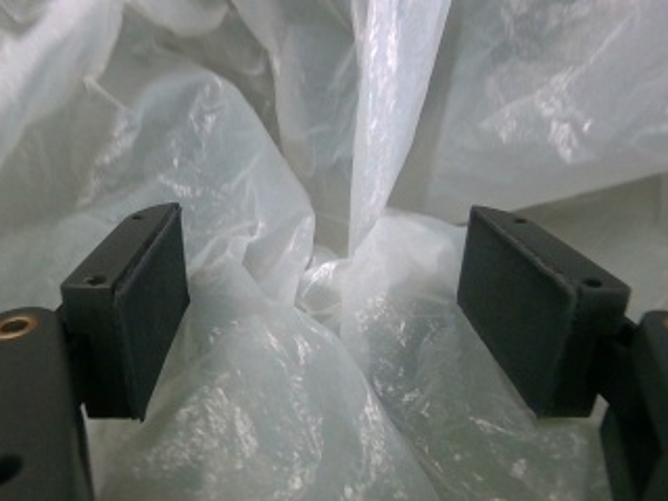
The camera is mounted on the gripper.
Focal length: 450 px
how far away is pixel (130,389) from the camera in this shot
Answer in cm. Format: JSON Answer: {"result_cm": 6.8}
Tell me: pixel (115,372) or pixel (564,80), which is nearer the camera? Format: JSON Answer: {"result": "pixel (115,372)"}
How far off is pixel (535,343) from pixel (105,299), in cm? Format: JSON Answer: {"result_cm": 6.9}
